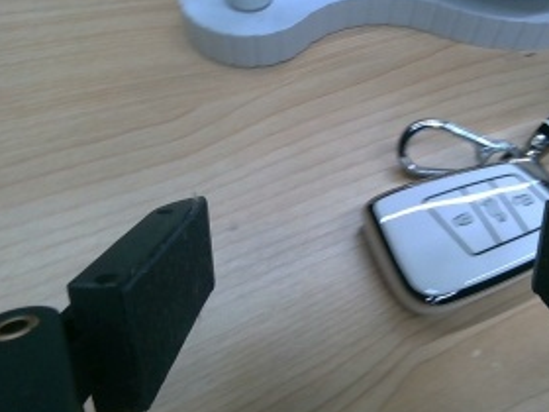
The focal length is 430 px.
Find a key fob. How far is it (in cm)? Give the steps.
Location: (453, 226)
Edges: (445, 175), (488, 290)
Span in pixels = √((488 − 445)² + (290 − 175)²) = 123 px
Real span ≈ 3.8 cm
Depth = focal length × real span ÷ span in pixels = 430 × 3.8 ÷ 123 = 13.3 cm
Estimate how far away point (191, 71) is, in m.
0.178
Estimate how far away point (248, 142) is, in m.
0.161
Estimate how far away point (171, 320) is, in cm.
7.5
